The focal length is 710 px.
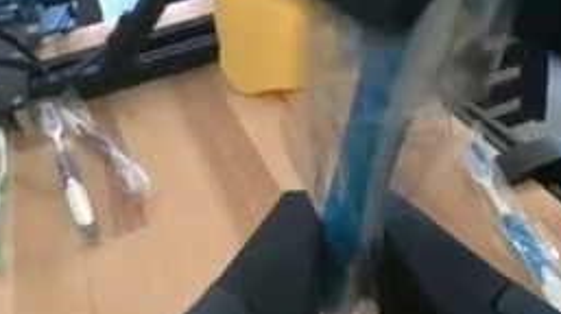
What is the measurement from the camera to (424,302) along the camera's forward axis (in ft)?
0.235

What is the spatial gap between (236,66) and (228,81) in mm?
19

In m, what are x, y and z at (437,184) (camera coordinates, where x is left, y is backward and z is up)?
(-0.099, -0.450, -0.017)

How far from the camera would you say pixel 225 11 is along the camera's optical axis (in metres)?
0.598

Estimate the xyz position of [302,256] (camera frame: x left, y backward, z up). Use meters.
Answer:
(-0.002, -0.082, -0.011)

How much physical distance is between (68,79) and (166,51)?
91 mm

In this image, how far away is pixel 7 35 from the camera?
0.627m

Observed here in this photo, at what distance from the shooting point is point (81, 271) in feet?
1.435

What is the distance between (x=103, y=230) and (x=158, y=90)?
0.191 metres

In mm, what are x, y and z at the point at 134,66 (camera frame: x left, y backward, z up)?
(133, -638, 83)

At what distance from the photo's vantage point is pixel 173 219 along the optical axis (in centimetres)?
46.7

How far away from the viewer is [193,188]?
49.2 centimetres

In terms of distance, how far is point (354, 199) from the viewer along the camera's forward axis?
9.1 cm

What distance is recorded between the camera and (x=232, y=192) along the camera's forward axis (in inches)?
18.89

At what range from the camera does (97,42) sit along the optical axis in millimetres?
693

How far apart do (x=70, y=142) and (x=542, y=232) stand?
0.363 m

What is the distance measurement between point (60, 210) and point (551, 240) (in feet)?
1.048

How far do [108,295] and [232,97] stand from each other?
23.1 centimetres
